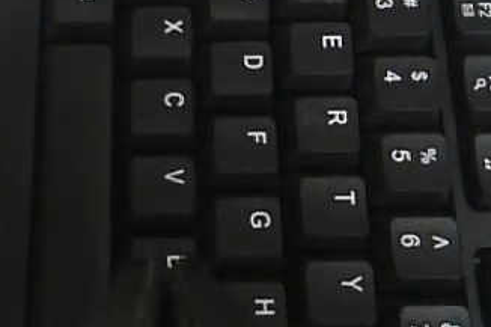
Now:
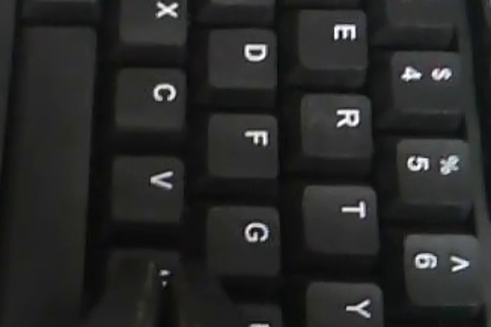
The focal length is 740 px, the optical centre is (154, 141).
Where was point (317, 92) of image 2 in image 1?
[308, 95]
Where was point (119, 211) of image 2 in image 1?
[138, 206]
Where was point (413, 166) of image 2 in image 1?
[397, 158]
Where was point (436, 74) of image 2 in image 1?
[414, 76]
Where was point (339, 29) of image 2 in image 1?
[327, 38]
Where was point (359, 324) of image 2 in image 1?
[353, 297]
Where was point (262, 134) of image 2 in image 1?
[262, 134]
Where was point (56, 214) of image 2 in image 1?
[82, 210]
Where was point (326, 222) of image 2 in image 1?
[321, 209]
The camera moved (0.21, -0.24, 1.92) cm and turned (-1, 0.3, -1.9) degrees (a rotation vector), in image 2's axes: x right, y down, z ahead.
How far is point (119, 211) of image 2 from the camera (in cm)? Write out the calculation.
Same point in image 1: (138, 206)
Lens distortion: small
Without the rotation = (138, 206) rotated by (1, -0.3, 1.9) degrees = (132, 192)
Parallax in y = 192 - 211 = -19 px
Pixels from centre = 192 - 141 = 51 px
Depth = (focal length * move down - pixels from centre * move ahead) / parallax = (740 * (-0.24) - 51 * 1.92) / (-19) = (-177.6 - 97.92) / (-19) = -275.52 / (-19) = 14.5 cm
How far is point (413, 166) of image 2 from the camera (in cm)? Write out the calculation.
Same point in image 1: (397, 158)
Lens distortion: small
Without the rotation = (397, 158) rotated by (1, -0.3, 1.9) degrees = (392, 153)
Parallax in x = 392 - 413 = -21 px
Pixels from centre = 392 - 154 = 238 px
Depth = (focal length * move right - pixels from centre * move ahead) / parallax = (740 * 0.21 - 238 * 1.92) / (-21) = (155.4 - 456.96) / (-21) = -301.56 / (-21) = 14.4 cm
